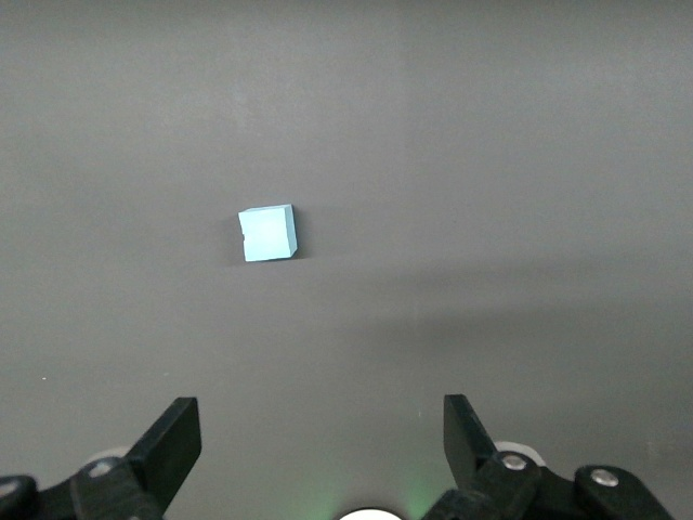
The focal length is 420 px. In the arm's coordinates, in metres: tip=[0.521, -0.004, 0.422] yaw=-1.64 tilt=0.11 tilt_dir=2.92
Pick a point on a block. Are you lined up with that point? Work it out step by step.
Block: pixel (267, 226)
Spot straight below the gripper: (347, 248)
Error right in the image ~ -0.097 m
Error up in the image ~ 0.038 m
Image right, in the arm's axes = (cos(yaw), sin(yaw)) = (cos(-1.64), sin(-1.64)) = (-0.069, -0.998)
Image up, in the arm's axes = (-sin(yaw), cos(yaw)) = (0.998, -0.069)
Move = error right * image right + error up * image up = -0.097 * (-0.069, -0.998) + 0.038 * (0.998, -0.069) = (0.045, 0.094) m
Goal = tip + move = (0.521, -0.004) + (0.045, 0.094) = (0.566, 0.090) m
Length of the move = sqrt(0.045**2 + 0.094**2) = 0.104 m
Lined up (within 0.02 m)? 0.104 >= 0.02, so no
